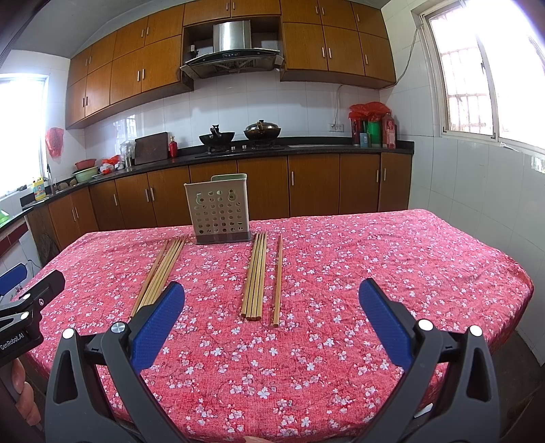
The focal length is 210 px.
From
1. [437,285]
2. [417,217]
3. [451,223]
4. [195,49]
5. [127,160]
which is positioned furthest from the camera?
[127,160]

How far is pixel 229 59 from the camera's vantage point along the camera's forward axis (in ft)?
4.351

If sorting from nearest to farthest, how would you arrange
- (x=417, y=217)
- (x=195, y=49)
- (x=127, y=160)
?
(x=417, y=217) → (x=195, y=49) → (x=127, y=160)

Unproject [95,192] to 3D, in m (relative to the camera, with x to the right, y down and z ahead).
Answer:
(-1.684, -0.274, 1.460)

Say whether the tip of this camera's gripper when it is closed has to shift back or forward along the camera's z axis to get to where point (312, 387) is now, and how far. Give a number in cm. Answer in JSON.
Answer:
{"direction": "forward", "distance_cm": 3.0}

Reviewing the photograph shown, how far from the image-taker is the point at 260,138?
1.658m

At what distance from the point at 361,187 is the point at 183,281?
64.04 inches

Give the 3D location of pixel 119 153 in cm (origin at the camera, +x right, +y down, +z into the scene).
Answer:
(-177.3, -79.1, 188.0)

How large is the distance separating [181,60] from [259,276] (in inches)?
77.27

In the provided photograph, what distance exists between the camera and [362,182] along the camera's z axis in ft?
5.294

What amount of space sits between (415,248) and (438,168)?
1410 millimetres

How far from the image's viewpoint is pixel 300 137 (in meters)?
1.991

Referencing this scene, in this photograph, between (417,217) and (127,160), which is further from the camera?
(127,160)

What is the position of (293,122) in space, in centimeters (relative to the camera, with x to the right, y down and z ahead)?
(21.2, -98.8, 193.4)

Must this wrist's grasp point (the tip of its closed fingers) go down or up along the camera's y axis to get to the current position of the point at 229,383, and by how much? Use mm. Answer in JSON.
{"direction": "down", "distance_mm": 131}

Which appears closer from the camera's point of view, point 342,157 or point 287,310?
point 287,310

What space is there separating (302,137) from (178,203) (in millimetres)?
1333

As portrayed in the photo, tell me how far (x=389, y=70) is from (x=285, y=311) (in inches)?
89.69

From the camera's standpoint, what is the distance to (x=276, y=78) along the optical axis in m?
1.760

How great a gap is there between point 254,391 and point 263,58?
6.563 ft

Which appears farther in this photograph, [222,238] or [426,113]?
[426,113]

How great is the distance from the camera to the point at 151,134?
185.7 centimetres

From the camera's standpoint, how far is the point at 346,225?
526 mm

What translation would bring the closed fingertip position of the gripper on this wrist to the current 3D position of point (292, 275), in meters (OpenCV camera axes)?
(0.032, 0.054, 0.214)

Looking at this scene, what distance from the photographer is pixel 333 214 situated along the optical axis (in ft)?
5.596

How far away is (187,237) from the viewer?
0.497 m

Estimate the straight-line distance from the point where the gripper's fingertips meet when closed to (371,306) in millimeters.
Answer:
62
